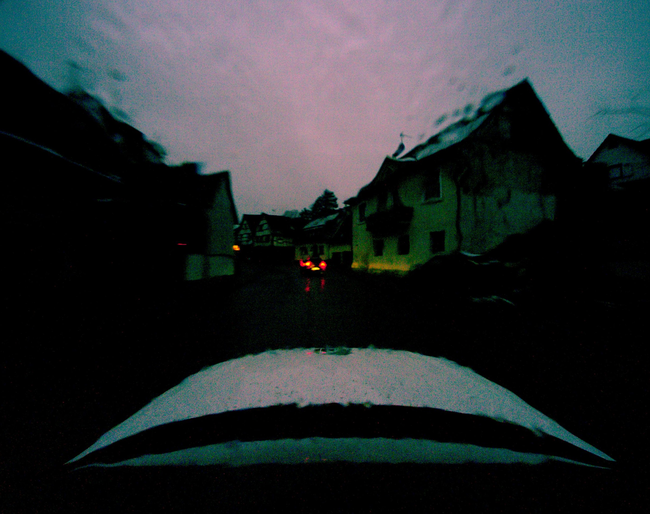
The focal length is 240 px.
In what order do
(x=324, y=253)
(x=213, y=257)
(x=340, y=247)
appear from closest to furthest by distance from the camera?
(x=213, y=257), (x=340, y=247), (x=324, y=253)

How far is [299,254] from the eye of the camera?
140 ft

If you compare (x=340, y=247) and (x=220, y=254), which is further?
(x=340, y=247)

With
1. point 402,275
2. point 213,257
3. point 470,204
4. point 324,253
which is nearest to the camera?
point 213,257

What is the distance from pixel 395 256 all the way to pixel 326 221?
74.0ft

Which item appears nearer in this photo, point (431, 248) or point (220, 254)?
point (220, 254)

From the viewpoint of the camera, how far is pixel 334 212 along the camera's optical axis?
40.9 meters

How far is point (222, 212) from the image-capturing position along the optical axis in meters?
12.3

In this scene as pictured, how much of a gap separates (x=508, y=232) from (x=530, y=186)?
10.6 feet

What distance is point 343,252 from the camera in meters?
33.2

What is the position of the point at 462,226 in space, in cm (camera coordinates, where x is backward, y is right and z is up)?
(-1210, 662, 145)

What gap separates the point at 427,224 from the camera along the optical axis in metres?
14.4

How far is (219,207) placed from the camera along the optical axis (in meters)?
11.9

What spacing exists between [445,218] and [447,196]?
1139mm

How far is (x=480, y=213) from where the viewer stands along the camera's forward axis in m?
12.5

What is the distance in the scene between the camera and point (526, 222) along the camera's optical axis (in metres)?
13.4

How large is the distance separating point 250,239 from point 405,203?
45029mm

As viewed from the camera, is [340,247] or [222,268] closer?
[222,268]

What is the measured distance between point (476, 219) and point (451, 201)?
1537 millimetres

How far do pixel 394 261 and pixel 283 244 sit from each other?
3042cm

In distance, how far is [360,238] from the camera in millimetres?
21785

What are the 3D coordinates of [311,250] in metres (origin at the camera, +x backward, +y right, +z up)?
(-39.26, -2.84, 0.75)

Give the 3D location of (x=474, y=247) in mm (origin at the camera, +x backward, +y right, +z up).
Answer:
(-12304, 7353, 420)
